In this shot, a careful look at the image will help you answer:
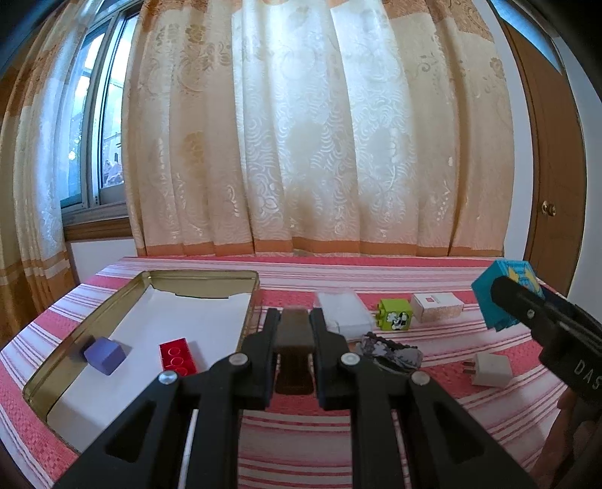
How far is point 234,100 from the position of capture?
1.294ft

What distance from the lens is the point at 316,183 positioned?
0.470 metres

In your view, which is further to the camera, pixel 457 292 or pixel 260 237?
pixel 260 237

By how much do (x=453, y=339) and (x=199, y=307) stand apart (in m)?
0.352

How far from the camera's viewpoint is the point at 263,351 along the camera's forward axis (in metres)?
0.083

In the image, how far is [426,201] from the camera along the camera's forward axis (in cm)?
48.2

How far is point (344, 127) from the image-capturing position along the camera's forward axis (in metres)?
0.406

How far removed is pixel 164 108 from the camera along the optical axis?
37.6 cm

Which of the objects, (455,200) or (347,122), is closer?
(347,122)

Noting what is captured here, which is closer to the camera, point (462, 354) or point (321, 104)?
point (462, 354)

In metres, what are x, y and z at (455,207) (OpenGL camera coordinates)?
(0.416, 0.129, -0.481)

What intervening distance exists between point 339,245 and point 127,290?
43.2 centimetres

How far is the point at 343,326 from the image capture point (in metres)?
0.226

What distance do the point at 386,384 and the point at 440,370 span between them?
7.57 inches

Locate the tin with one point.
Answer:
(87,335)

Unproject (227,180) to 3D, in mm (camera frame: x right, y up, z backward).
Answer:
(-143, 165, -458)

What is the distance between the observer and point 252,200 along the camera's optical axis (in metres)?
0.474

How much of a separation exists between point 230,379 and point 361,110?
0.527 metres

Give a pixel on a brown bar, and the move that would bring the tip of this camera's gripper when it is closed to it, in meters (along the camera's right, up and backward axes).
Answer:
[294,333], offset (0.000, 0.003, 0.037)
